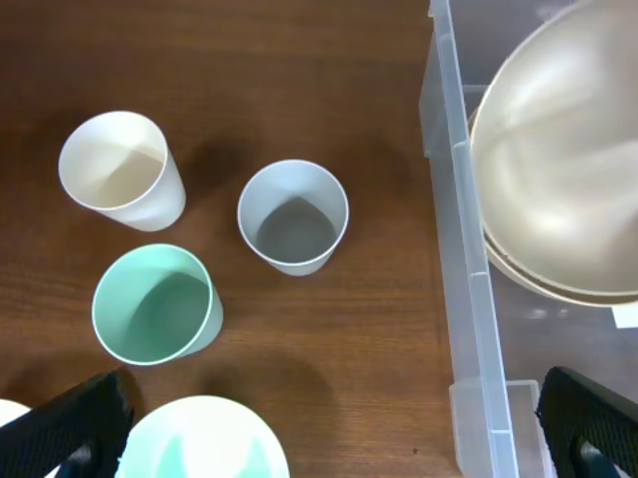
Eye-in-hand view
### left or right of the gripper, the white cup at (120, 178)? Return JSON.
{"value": "left"}

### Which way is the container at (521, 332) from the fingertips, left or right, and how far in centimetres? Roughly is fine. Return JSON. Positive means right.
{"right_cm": 15}

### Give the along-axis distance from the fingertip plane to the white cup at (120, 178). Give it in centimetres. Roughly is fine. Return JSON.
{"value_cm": 27}

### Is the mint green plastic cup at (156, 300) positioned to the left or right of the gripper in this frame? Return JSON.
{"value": "left"}

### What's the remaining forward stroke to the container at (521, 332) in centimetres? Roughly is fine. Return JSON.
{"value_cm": 22}

